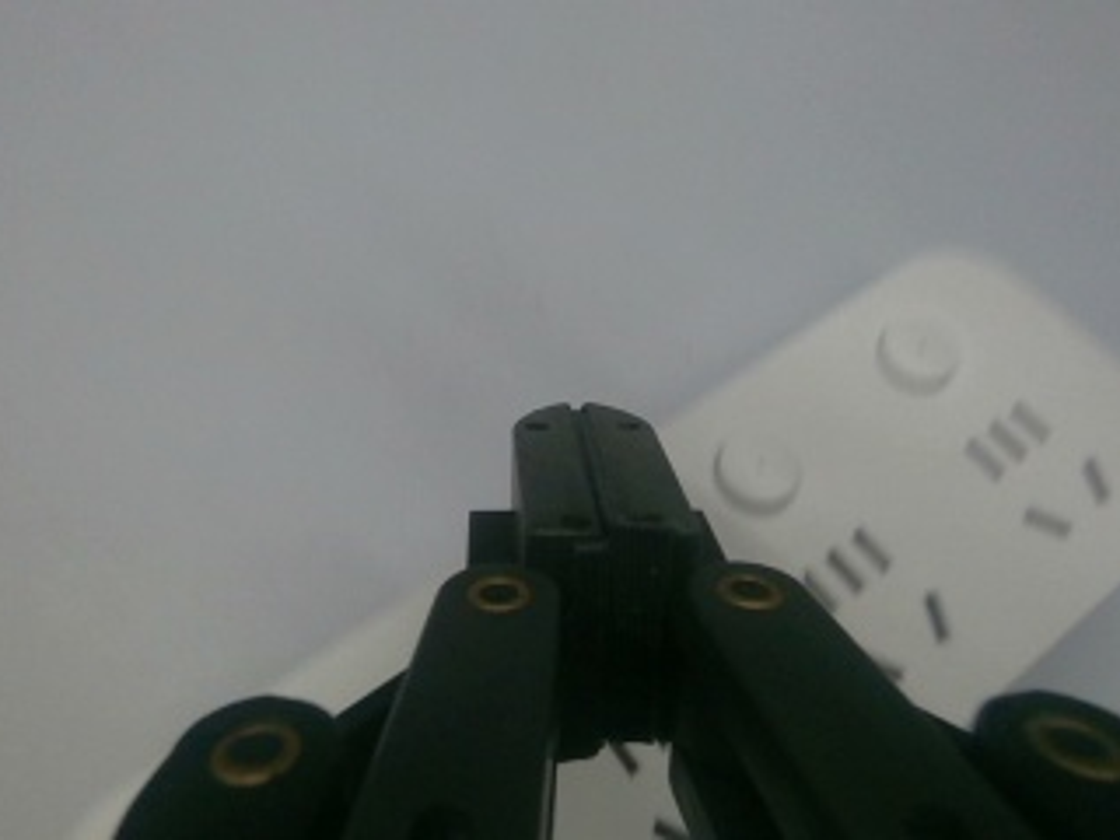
I'm about to grab the round button at column 918, row 351. How wide is it?
1.6 cm.
Give me the depth of the round button at column 918, row 351.
14.5 cm.
